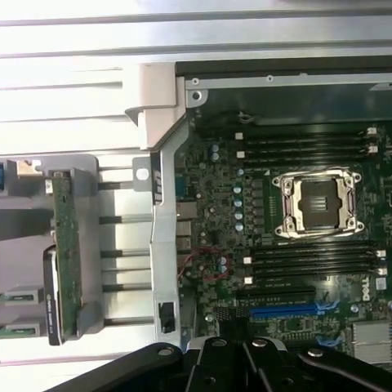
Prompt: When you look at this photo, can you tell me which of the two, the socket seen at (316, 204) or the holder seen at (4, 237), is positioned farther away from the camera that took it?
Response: socket

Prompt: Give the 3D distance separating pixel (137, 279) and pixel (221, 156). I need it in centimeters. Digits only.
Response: 17.4

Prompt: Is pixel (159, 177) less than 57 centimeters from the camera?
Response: yes

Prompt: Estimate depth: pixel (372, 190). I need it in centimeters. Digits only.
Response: 35.4

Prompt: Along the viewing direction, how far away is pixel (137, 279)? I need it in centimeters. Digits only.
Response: 38.0

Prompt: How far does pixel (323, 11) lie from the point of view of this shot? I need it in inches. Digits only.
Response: 15.0

